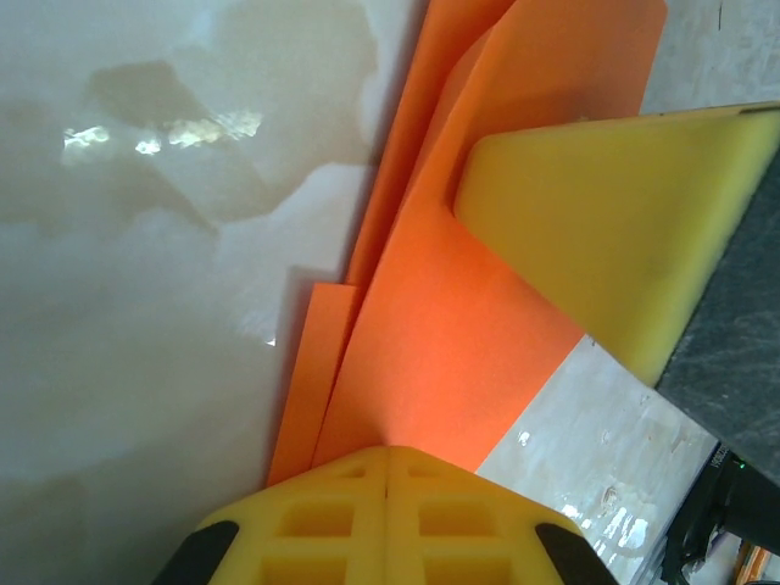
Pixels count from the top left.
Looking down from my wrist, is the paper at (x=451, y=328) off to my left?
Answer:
No.
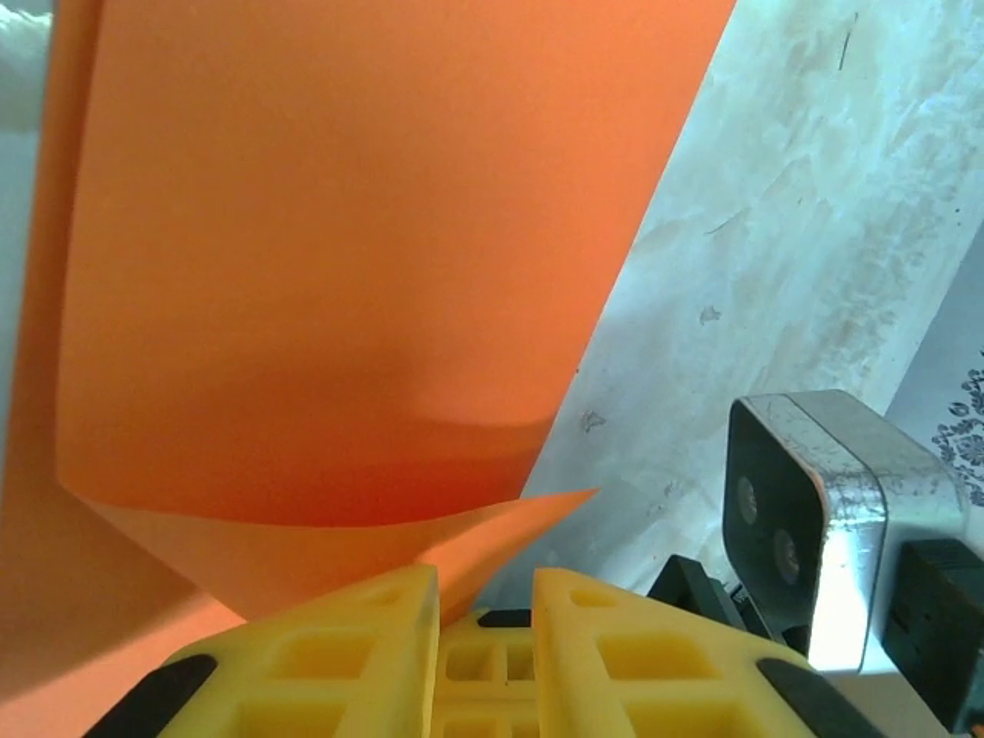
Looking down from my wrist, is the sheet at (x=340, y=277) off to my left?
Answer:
Yes.
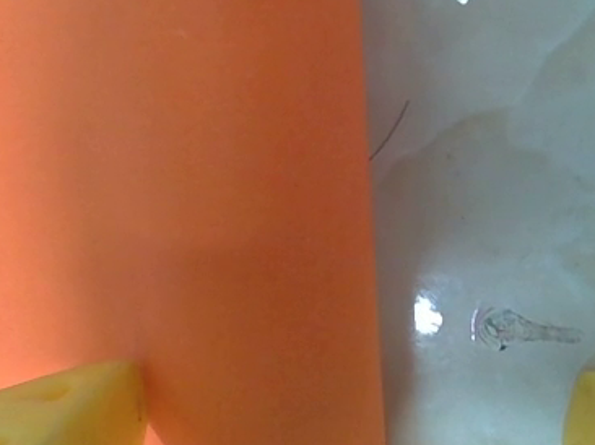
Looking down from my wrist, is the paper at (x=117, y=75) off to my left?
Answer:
Yes.
